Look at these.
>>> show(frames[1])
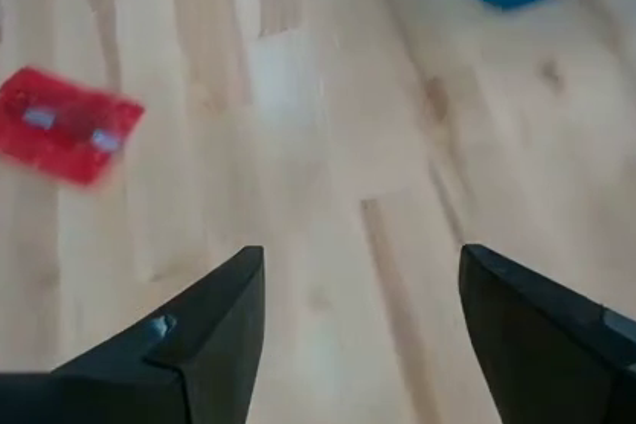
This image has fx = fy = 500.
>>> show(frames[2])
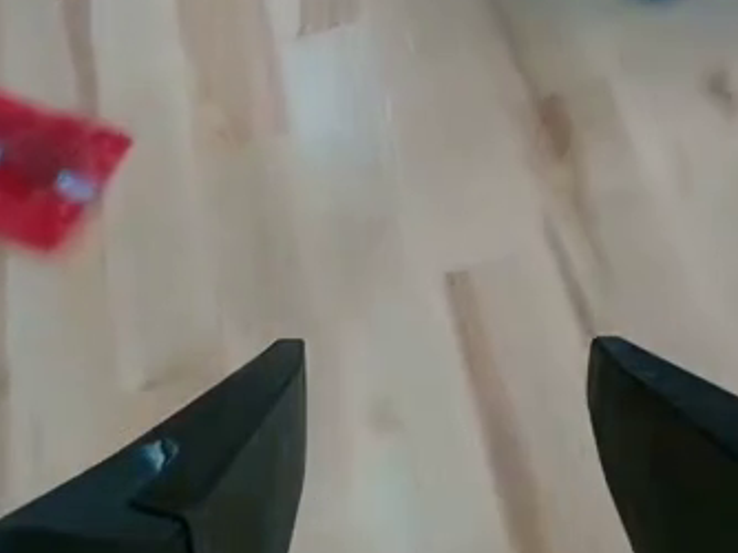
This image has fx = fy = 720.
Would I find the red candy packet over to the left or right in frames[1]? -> Left
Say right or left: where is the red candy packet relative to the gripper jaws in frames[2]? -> Left
